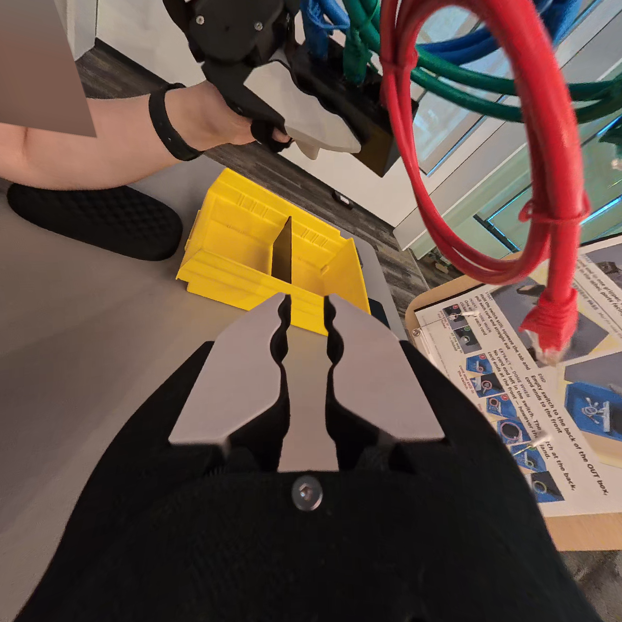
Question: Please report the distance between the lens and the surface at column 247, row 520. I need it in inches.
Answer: about 1.8 in

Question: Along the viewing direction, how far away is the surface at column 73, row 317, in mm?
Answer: about 286 mm

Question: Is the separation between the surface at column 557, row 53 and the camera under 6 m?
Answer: yes

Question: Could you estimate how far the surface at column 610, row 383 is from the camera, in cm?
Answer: about 29.0 cm

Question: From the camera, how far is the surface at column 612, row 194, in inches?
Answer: about 149.9 in

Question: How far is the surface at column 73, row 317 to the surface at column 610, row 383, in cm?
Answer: about 59.8 cm

